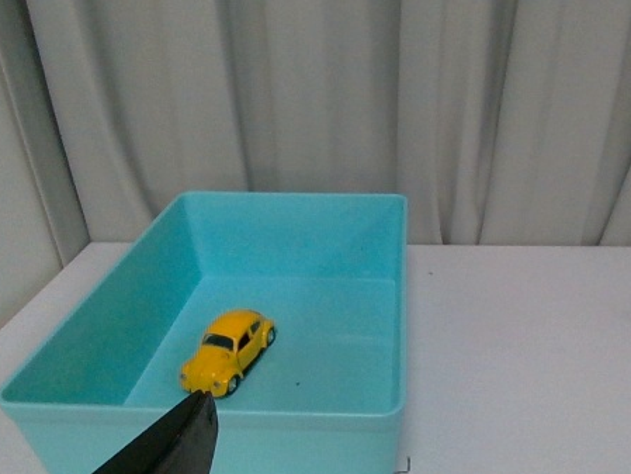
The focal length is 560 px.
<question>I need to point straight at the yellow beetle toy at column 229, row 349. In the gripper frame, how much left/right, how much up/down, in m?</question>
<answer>To line the gripper up with the yellow beetle toy at column 229, row 349 in its own frame, it should move 0.131 m left and 0.206 m down.</answer>
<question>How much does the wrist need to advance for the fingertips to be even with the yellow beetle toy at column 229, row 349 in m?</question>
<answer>0.283 m forward.</answer>
